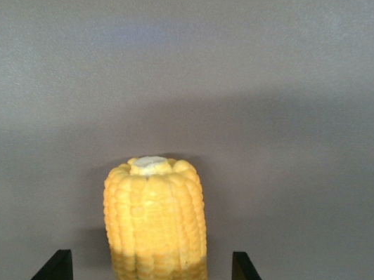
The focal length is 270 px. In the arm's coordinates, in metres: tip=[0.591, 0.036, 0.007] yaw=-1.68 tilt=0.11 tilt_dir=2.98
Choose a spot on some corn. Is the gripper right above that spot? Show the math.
Corn: at (155, 235)
Going straight down, the gripper lands at: (154, 257)
Gap right in the image: about 0.003 m
Gap up in the image: about 0.034 m
Image right, in the arm's axes = (cos(yaw), sin(yaw)) = (cos(-1.68), sin(-1.68)) = (-0.109, -0.994)
Image up, in the arm's axes = (-sin(yaw), cos(yaw)) = (0.994, -0.109)
Move = gap right * image right + gap up * image up = 0.003 * (-0.109, -0.994) + 0.034 * (0.994, -0.109) = (0.033, -0.007) m
New position = tip + move = (0.591, 0.036) + (0.033, -0.007) = (0.624, 0.029) m
Distance to move = sqrt(0.033^2 + (-0.007)^2) = 0.034 m
Lined up (within 0.02 m)? 0.034 >= 0.02, so no
